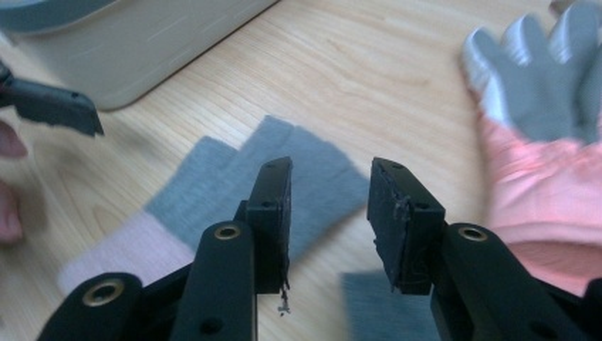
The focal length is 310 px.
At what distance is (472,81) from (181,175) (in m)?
0.211

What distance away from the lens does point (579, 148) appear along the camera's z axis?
0.151 metres

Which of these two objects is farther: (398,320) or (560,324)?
(398,320)

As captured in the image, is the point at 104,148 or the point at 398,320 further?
the point at 104,148

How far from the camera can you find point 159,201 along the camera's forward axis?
0.598 ft

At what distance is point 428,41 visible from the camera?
268 mm

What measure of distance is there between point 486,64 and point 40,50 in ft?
0.951

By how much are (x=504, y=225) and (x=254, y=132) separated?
154 millimetres

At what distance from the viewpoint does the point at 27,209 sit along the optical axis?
19.9 centimetres

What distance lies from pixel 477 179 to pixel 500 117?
39mm

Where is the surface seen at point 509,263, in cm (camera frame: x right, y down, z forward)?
(4.1, 1.8, 6.0)

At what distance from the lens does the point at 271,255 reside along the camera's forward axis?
0.235ft

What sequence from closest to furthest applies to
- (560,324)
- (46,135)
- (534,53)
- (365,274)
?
(560,324)
(365,274)
(534,53)
(46,135)

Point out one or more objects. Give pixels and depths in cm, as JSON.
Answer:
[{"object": "grey plastic bin", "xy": [144, 43], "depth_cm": 22.5}]

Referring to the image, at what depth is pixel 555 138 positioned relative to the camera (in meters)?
0.157

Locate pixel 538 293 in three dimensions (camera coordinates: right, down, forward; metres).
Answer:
(0.041, 0.021, 0.053)

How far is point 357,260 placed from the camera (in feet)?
0.549

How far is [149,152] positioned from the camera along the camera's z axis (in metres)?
0.218
